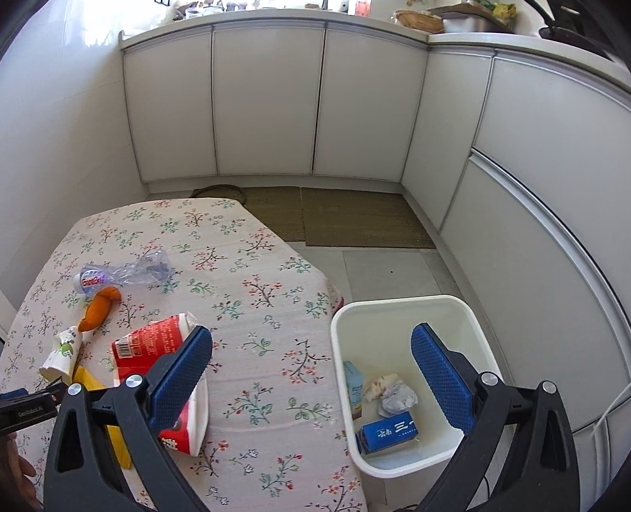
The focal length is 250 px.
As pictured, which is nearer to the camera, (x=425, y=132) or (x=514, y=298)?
(x=514, y=298)

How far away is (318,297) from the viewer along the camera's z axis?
33.0cm

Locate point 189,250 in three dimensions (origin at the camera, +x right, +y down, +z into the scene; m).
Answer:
(-0.202, -0.010, 0.365)

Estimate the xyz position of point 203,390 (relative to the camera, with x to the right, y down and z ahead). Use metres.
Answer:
(-0.114, 0.137, 0.208)

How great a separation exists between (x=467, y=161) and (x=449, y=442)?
69.2 centimetres

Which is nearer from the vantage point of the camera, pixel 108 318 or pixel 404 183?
pixel 108 318

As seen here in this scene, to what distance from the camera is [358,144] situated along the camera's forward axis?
3.029 ft

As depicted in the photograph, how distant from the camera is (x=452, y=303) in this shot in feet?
1.092

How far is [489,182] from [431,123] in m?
0.377

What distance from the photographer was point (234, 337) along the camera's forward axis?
269mm

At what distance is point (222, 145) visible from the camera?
0.872m

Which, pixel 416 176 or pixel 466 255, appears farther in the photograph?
pixel 416 176

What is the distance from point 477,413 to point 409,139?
1070mm

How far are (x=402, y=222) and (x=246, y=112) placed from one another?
745 millimetres

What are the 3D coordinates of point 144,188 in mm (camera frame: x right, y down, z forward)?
(-813, -325, 951)

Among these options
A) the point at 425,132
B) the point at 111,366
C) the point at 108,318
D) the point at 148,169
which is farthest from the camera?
the point at 148,169

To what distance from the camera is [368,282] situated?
708 millimetres

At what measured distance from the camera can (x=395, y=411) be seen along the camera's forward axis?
0.400 metres

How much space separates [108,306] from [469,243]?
0.820 meters

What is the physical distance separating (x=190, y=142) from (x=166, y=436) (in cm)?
100.4

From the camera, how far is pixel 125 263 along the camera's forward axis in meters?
0.323

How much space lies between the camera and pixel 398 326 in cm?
35.0

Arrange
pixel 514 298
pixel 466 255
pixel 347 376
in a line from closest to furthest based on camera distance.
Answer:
pixel 347 376, pixel 514 298, pixel 466 255
